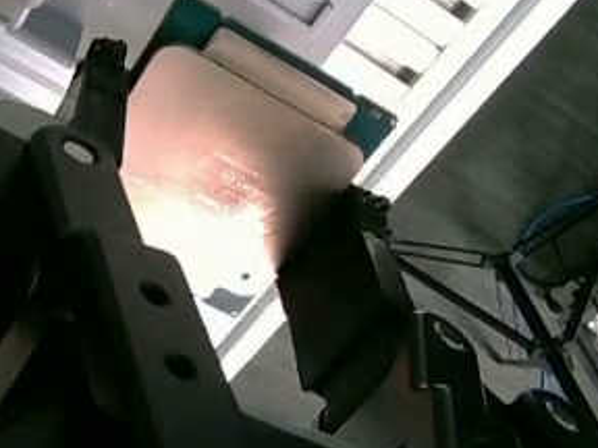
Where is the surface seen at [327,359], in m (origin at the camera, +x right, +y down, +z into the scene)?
(0.004, 0.022, 0.137)

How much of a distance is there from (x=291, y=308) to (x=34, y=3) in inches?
5.55

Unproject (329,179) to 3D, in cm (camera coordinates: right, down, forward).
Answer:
(0.5, -0.8, 14.9)

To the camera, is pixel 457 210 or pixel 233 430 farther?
pixel 457 210

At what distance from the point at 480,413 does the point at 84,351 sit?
1.97 inches

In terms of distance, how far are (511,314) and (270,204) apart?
137.7 centimetres

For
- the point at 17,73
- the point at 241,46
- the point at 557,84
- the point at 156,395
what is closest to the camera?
the point at 156,395

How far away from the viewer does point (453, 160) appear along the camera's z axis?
147.6 centimetres

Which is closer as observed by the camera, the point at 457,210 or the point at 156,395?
the point at 156,395

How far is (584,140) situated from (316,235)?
1.412m

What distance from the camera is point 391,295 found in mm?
131

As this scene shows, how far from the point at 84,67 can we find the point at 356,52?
11.61 inches

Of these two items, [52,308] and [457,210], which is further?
[457,210]

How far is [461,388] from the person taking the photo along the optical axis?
10.8cm

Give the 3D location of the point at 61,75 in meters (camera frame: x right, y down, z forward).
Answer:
(-0.119, -0.075, 0.401)

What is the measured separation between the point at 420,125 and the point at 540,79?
1.029 metres

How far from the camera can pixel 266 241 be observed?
155 millimetres

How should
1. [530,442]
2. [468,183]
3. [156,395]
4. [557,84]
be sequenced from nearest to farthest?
[156,395]
[530,442]
[557,84]
[468,183]

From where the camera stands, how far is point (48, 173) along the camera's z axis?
9.7 cm

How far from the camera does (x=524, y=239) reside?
1431 mm

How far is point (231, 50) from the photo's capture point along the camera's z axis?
134 millimetres

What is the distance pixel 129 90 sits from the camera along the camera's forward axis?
0.442 ft

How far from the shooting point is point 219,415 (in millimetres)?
74
